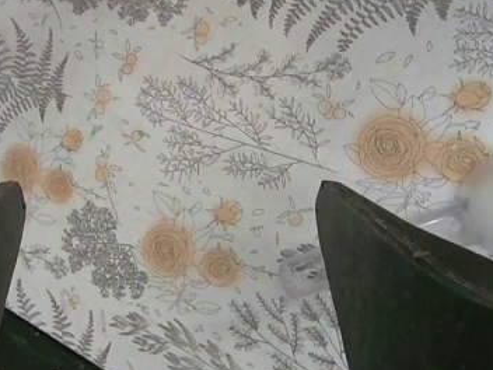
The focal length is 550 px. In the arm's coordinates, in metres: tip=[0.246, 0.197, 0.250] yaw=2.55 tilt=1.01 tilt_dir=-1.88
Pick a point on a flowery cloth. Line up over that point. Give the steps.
Flowery cloth: pixel (390, 13)
Spot straight below the gripper: (318, 181)
Offset right in the picture ≈ 0.048 m
Offset up in the picture ≈ 0.107 m
Picture right, in the arm's axes = (cos(yaw), sin(yaw)) = (cos(2.55), sin(2.55)) = (-0.830, 0.558)
Picture up, in the arm's axes = (-sin(yaw), cos(yaw)) = (-0.558, -0.830)
Move = offset right · picture right + offset up · picture up = 0.048 · (-0.830, 0.558) + 0.107 · (-0.558, -0.830) = (-0.100, -0.062) m
Target = tip + move = (0.246, 0.197) + (-0.100, -0.062) = (0.146, 0.135) m
Distance to move = √((-0.100)² + (-0.062)²) = 0.118 m
Lined up before the move (within 0.02 m)? 0.118 ≥ 0.02, so no
